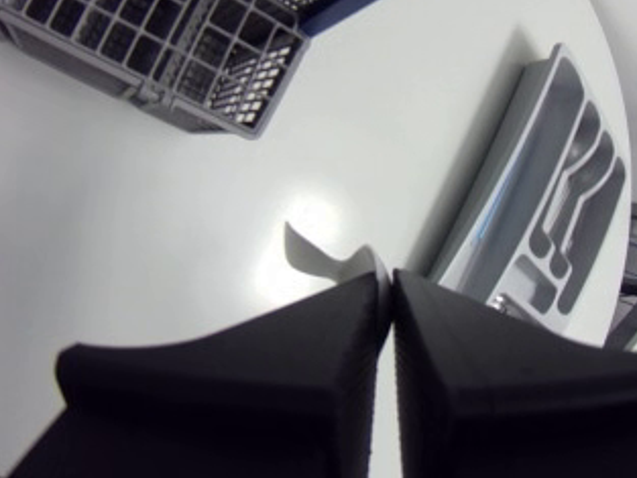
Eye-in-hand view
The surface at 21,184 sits 0.273 meters from the camera.
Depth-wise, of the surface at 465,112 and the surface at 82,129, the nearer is the surface at 82,129.
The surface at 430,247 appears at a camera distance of 0.471 meters.
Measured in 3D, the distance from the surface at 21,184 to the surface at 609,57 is 0.841 meters.
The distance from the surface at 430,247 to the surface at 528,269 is 0.158 meters.
